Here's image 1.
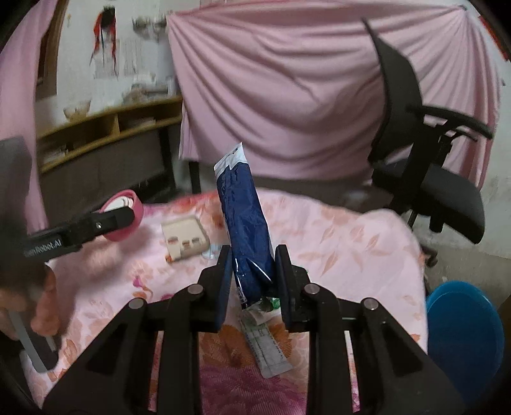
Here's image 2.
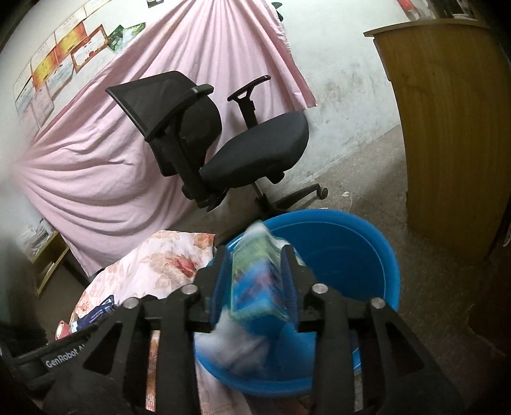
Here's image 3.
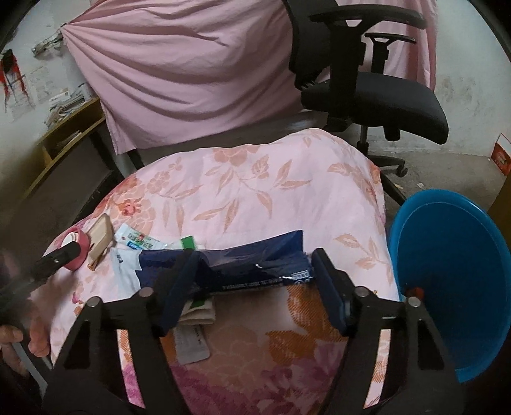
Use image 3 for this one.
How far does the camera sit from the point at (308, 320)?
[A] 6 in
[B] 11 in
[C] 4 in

C

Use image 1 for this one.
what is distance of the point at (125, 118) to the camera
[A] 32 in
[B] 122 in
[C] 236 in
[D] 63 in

A

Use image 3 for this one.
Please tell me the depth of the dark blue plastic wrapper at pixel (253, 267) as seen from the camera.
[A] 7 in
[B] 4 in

B

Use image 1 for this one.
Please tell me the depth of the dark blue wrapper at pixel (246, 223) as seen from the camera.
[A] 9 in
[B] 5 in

B

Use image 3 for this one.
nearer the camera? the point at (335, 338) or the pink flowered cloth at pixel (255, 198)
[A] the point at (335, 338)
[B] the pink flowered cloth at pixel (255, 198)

A

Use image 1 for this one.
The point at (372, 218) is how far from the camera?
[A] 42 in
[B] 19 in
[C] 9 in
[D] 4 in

C

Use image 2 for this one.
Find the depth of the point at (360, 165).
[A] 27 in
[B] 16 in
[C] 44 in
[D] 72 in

C

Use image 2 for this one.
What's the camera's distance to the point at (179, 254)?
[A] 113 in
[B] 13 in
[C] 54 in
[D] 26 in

B

